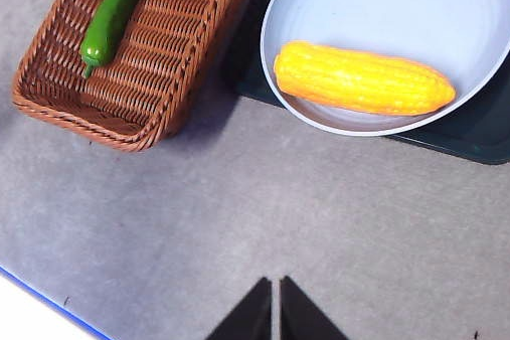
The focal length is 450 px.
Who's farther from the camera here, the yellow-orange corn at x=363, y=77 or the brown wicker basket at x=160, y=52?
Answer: the brown wicker basket
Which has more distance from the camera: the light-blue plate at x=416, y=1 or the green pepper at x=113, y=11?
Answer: the green pepper
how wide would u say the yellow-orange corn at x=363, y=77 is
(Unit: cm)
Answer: 4.3 cm
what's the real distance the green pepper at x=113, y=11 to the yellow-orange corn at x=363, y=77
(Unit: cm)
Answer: 28.7 cm
